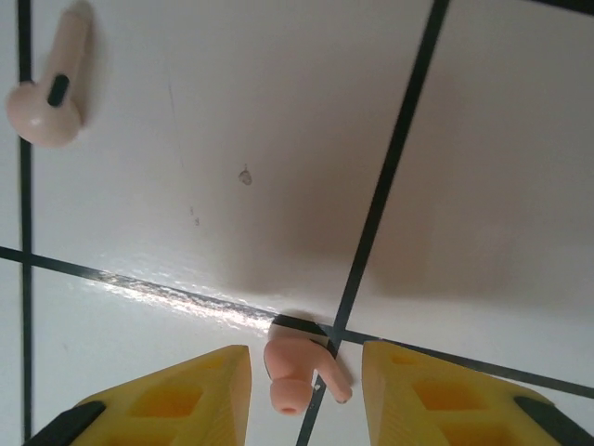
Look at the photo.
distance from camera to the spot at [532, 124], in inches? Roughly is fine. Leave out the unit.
4
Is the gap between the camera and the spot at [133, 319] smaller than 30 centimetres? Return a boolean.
true
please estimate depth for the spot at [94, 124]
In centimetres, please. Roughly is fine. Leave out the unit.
10
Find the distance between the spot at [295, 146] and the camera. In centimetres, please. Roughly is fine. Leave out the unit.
10
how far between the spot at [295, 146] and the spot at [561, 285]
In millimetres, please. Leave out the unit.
86
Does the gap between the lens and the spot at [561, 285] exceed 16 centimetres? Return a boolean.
false
